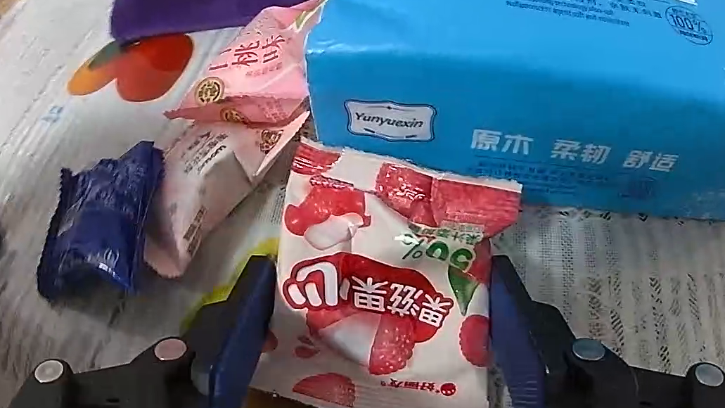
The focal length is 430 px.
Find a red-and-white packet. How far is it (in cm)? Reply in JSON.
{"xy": [384, 258], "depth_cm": 10.8}
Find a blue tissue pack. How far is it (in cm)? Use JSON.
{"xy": [599, 74], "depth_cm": 9.4}
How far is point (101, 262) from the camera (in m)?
0.104
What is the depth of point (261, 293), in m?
0.099
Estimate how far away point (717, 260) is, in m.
0.115
